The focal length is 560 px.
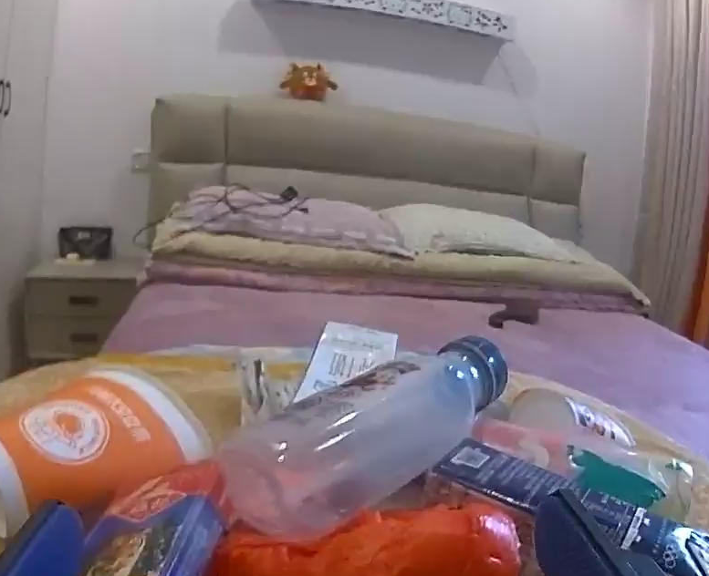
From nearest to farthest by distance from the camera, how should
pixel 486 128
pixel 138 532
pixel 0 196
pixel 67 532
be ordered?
pixel 67 532
pixel 138 532
pixel 0 196
pixel 486 128

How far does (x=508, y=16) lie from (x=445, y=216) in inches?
45.25

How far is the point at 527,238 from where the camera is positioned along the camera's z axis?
194.0cm

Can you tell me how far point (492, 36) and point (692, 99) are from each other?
979mm

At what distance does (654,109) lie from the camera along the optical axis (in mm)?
2490

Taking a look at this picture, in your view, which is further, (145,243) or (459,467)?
(145,243)

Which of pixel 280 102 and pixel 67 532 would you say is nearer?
pixel 67 532

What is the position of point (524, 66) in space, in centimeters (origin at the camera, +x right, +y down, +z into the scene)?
(80.9, -105.7, 243.7)

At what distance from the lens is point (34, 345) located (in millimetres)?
1883

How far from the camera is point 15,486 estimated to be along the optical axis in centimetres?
19.9

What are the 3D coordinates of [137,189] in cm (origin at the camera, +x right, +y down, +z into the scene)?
(-89.6, -42.9, 220.1)

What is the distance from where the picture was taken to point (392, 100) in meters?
2.352

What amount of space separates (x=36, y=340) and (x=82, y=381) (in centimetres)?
192.7

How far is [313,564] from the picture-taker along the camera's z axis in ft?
0.573

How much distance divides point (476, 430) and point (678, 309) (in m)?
2.414

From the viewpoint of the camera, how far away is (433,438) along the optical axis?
0.772ft

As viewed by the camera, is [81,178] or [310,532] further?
[81,178]

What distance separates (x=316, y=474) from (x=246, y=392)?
0.138 metres

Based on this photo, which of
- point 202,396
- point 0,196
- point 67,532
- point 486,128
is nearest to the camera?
point 67,532

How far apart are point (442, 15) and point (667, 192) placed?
1325mm

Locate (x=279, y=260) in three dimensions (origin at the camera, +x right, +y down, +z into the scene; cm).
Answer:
(-21.4, -8.1, 160.5)

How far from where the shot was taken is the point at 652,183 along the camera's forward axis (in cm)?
250.9

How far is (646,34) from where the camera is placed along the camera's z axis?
2521 millimetres
